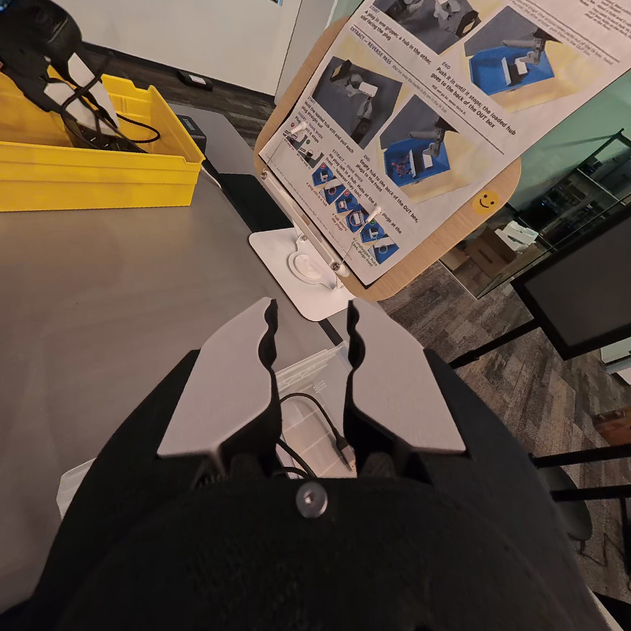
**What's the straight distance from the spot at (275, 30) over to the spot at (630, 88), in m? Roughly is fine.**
approx. 5.71 m

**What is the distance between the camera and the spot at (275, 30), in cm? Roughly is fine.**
approx. 259 cm

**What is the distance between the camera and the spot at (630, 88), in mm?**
approx. 4214 mm

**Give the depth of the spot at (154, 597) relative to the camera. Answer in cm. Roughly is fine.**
approx. 4 cm

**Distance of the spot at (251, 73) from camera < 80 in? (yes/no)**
no

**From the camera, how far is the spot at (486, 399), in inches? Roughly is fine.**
approx. 68 in

